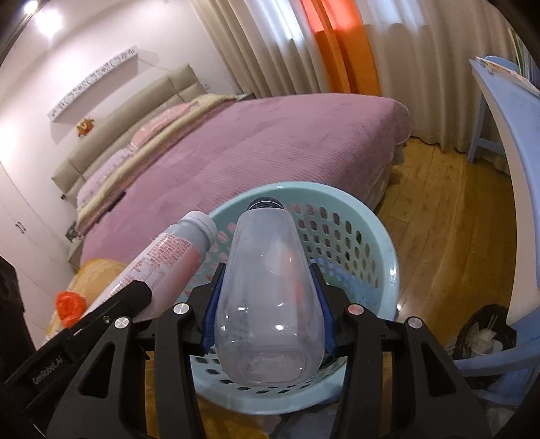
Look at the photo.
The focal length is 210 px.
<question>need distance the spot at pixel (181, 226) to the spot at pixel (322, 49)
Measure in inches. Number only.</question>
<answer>69.4</answer>
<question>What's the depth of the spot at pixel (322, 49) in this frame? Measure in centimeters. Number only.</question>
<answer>119.8</answer>
